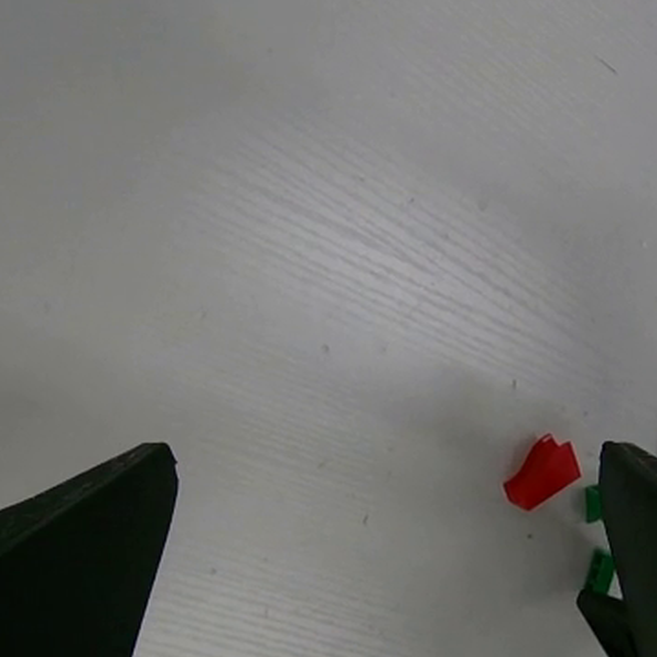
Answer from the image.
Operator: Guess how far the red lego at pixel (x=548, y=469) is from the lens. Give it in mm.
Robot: 317 millimeters
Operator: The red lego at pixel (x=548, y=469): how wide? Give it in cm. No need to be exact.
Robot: 2 centimeters
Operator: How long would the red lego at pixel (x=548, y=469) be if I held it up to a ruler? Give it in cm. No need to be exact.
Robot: 4 centimeters
